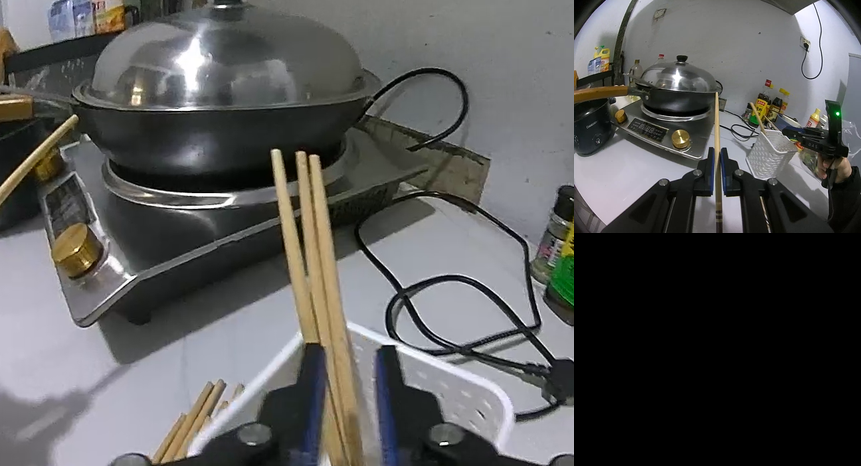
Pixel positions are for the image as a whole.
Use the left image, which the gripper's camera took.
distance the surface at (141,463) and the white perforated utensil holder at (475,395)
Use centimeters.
14.1
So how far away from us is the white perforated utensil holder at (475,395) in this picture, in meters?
0.152
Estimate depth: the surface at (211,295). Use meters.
0.372
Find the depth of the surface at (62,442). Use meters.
0.237
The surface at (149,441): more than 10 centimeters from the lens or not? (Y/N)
Y.
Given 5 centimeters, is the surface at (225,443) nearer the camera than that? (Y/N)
N.
